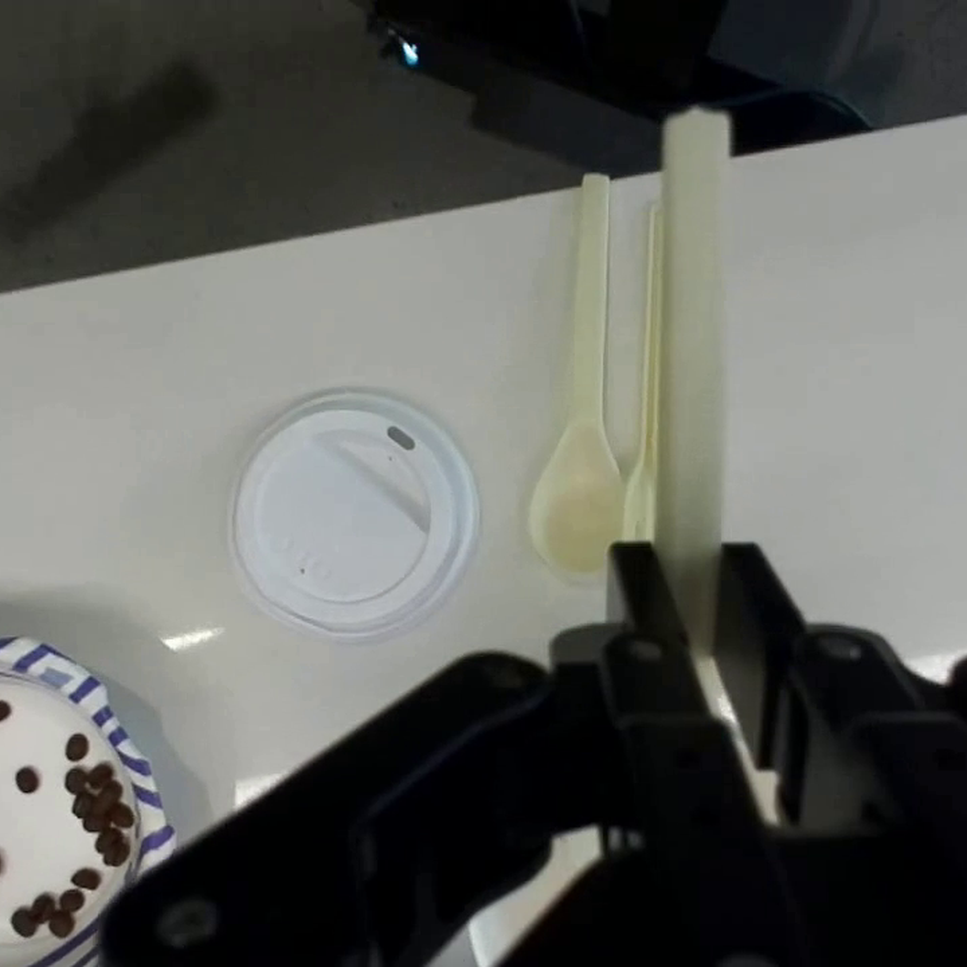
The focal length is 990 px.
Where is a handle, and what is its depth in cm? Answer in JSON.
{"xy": [592, 192], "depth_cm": 36.1}
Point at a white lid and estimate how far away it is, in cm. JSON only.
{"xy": [353, 505], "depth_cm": 34.8}
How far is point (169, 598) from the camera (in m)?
0.366
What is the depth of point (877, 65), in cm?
128.3
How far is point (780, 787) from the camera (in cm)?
13.5
